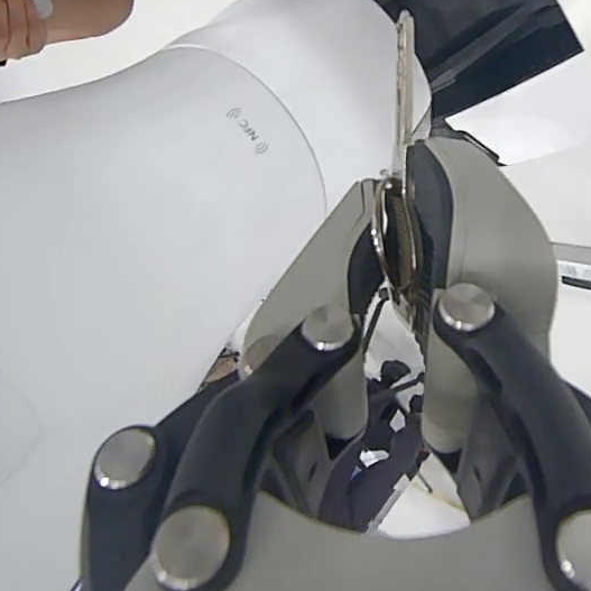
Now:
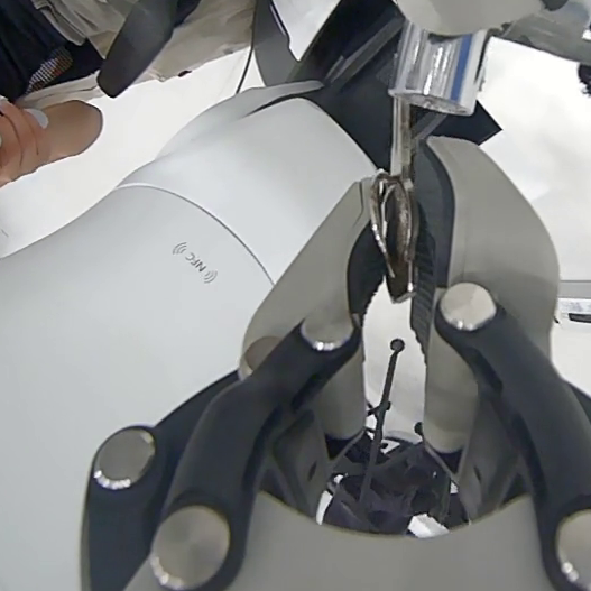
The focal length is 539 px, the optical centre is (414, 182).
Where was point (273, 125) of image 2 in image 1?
[331, 11]
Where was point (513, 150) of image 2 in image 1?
[551, 94]
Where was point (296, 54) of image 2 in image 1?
out of view
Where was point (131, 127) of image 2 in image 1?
[144, 28]
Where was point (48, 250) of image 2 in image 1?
[97, 90]
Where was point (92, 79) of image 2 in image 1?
out of view
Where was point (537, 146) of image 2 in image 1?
out of view
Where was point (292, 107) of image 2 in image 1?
out of view
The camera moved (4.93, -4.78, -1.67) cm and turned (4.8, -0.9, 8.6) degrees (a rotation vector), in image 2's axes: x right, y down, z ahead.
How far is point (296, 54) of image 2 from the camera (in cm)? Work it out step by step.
Same point in image 1: out of view, so can't triangulate
Depth ≈ 92.1 cm
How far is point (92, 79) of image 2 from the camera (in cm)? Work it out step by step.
Same point in image 1: out of view, so can't triangulate
Depth ≈ 85.3 cm
